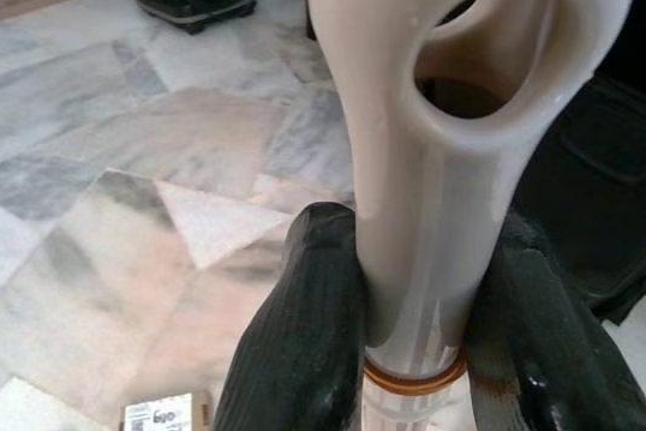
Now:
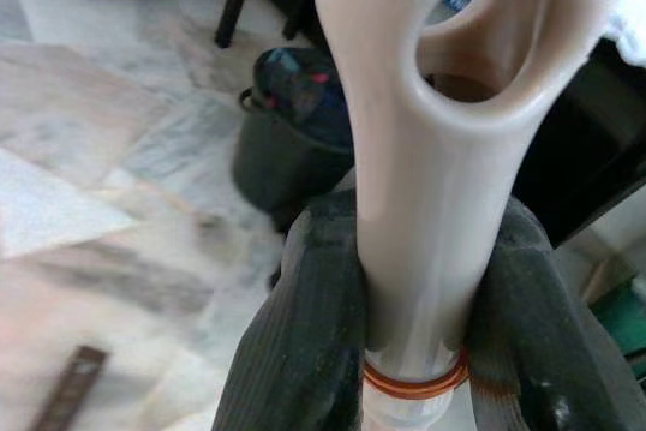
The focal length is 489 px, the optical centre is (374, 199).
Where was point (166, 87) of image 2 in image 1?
[278, 92]
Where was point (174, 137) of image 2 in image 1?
[298, 133]
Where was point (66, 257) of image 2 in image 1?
[243, 258]
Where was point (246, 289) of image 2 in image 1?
hidden
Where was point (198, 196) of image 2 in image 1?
[333, 178]
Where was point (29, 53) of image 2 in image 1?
[168, 102]
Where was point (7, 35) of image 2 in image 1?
[150, 93]
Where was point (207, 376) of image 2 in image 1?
hidden
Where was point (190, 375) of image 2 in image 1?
hidden
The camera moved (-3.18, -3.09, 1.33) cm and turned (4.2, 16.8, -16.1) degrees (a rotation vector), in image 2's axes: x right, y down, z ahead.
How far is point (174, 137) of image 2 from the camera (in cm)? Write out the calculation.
In image 1: (298, 133)
Lens distortion: small
Without the rotation = (298, 133) rotated by (-4.2, -16.8, 16.1) degrees = (162, 124)
Parallax in y = 124 - 137 = -13 px
Pixels from centre = 124 - 199 = -75 px
Depth = (focal length × move down - pixels from centre × move ahead) / parallax = (489 × (-3.09) - (-75) × 1.33) / (-13) = (-1511.01 - (-99.75)) / (-13) = -1411.26 / (-13) = 108.6 cm
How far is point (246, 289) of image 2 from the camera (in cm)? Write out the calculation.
In image 1: hidden, so can't triangulate
Depth by eye ≈ 94.9 cm
